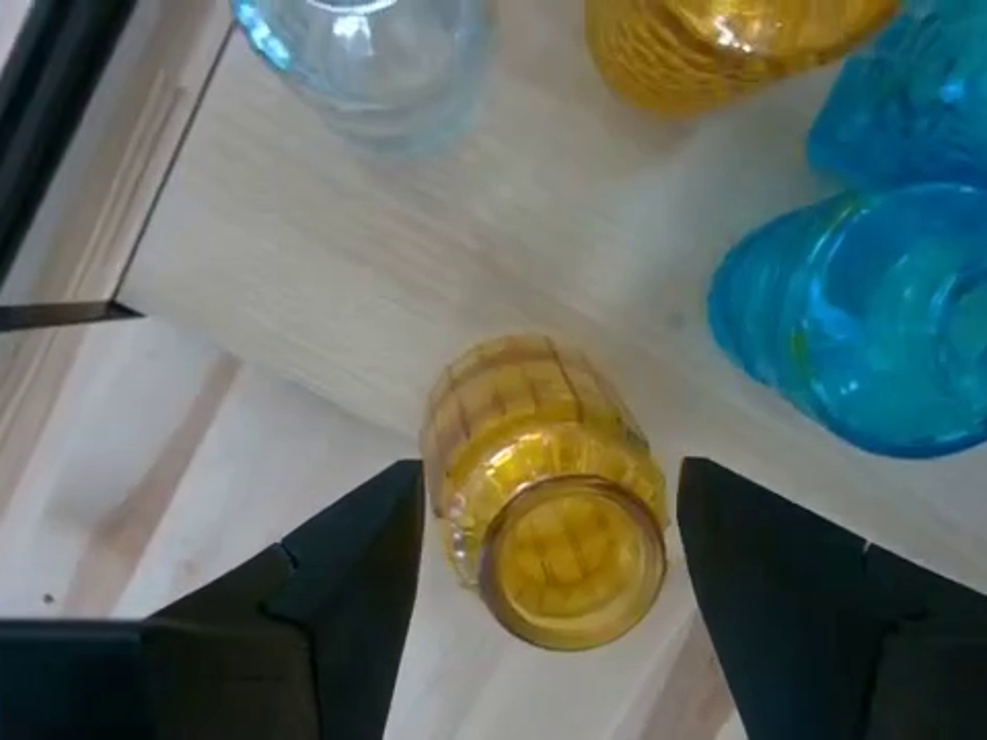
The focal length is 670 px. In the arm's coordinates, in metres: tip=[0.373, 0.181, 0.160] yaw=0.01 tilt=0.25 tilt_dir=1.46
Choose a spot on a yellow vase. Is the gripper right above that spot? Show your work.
Yellow vase: pixel (685, 52)
Where the gripper would land: (561, 491)
Gap right in the image ~ 0.036 m
Gap up in the image ~ 0.092 m
Image right, in the arm's axes = (cos(yaw), sin(yaw)) = (cos(0.01), sin(0.01)) = (1.000, 0.010)
Image up, in the arm's axes = (-sin(yaw), cos(yaw)) = (-0.010, 1.000)
Move = gap right * image right + gap up * image up = 0.036 * (1.000, 0.010) + 0.092 * (-0.010, 1.000) = (0.035, 0.092) m
New position = tip + move = (0.373, 0.181) + (0.035, 0.092) = (0.408, 0.273) m
Length of the move = sqrt(0.035**2 + 0.092**2) = 0.098 m
Lined up (within 0.02 m)? 0.098 >= 0.02, so no
